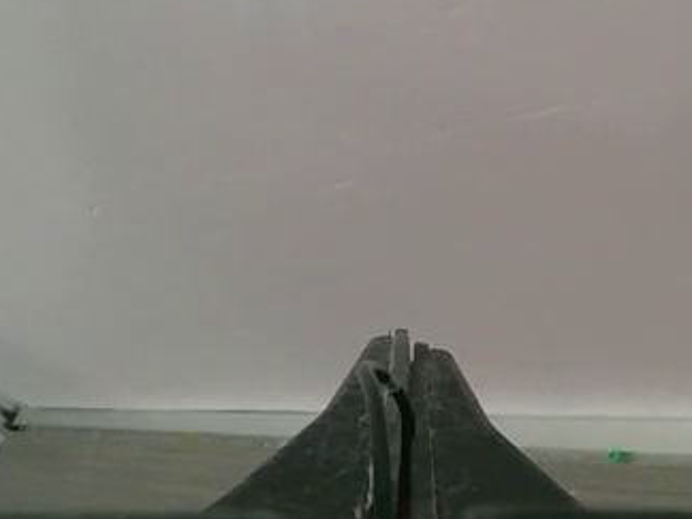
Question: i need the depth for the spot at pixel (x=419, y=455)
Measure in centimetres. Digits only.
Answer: 9.6

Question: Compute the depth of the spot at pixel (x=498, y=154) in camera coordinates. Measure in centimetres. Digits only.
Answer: 39.3

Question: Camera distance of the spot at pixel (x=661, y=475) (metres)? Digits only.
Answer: 0.498

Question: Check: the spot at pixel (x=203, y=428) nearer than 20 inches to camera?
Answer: Nope

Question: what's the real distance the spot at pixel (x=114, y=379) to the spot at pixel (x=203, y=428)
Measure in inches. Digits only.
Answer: 4.0

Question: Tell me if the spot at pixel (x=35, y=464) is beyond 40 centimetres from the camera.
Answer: Yep

